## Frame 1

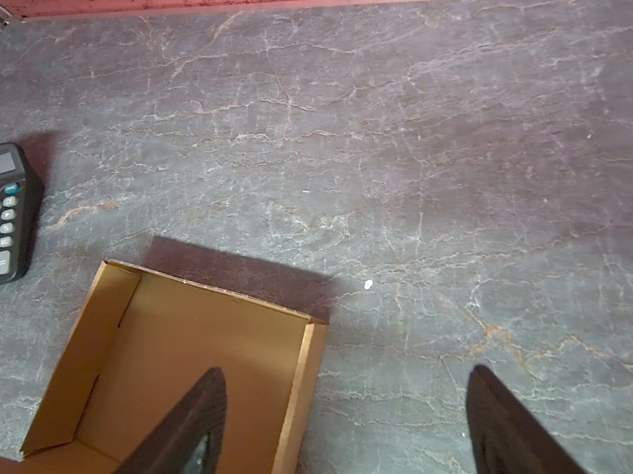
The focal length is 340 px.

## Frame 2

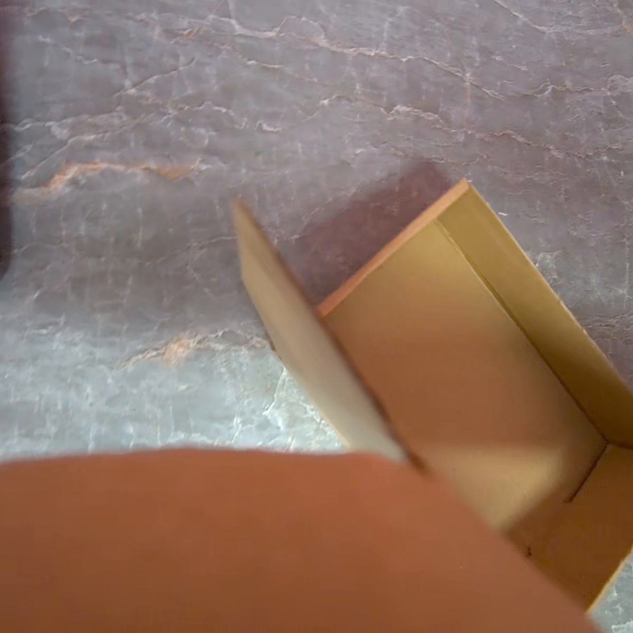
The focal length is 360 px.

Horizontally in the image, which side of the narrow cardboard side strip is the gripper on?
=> left
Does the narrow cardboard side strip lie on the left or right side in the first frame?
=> left
